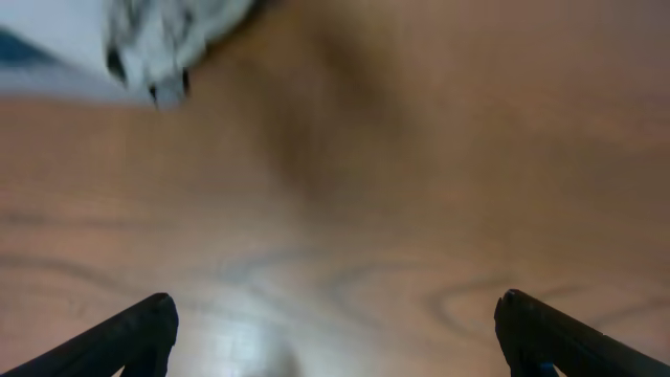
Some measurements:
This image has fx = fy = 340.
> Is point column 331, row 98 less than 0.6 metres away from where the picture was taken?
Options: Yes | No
Yes
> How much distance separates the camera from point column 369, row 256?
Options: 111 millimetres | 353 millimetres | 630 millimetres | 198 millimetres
353 millimetres
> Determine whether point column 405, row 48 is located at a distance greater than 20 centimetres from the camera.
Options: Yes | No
Yes
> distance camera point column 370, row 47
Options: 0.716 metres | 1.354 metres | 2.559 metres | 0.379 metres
0.379 metres
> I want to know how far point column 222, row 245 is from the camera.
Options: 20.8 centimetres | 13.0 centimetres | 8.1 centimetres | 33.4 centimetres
33.4 centimetres
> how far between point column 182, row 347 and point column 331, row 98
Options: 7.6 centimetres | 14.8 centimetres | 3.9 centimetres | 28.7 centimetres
28.7 centimetres
